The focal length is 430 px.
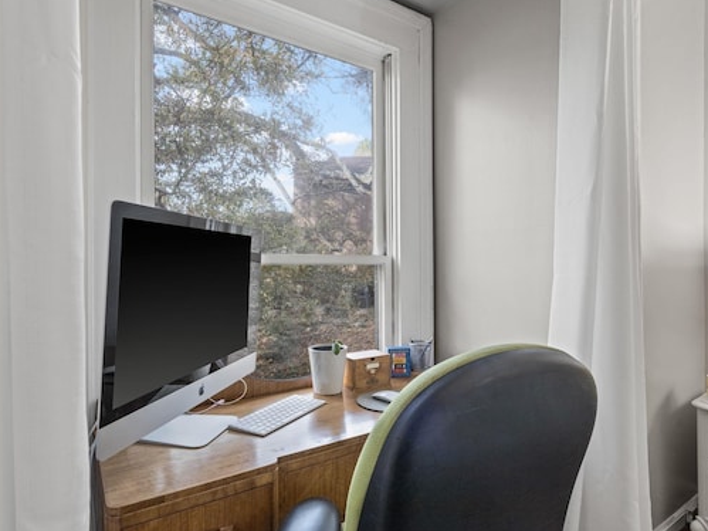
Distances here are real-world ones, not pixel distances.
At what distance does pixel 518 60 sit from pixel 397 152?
26.0 inches

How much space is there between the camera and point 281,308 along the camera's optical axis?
1.83 m

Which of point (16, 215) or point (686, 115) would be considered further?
point (686, 115)

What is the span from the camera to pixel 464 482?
0.57m

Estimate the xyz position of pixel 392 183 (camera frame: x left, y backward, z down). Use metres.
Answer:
(-0.19, -2.10, -0.40)

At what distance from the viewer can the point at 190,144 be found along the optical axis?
5.33 ft

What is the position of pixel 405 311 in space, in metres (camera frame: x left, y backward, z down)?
(-0.25, -2.07, 0.23)

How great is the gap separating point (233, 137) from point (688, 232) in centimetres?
206

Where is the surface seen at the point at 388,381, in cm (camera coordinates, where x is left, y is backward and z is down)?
(-15, -179, 49)

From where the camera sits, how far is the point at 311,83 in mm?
1934

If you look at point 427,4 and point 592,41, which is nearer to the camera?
point 592,41

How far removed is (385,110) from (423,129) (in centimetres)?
22

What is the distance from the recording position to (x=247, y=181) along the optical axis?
1.75 metres

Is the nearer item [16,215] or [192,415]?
[16,215]

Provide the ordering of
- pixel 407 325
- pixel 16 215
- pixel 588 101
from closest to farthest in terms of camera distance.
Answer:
pixel 16 215
pixel 588 101
pixel 407 325

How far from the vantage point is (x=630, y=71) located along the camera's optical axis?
1.36 m

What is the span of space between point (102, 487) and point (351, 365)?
93 cm

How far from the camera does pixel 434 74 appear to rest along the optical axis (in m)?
2.19

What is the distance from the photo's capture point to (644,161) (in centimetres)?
161

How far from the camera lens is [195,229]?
1227mm

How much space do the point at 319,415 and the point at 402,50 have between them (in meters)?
1.72

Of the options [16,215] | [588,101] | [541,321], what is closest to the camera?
[16,215]

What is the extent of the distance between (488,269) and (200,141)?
51.5 inches
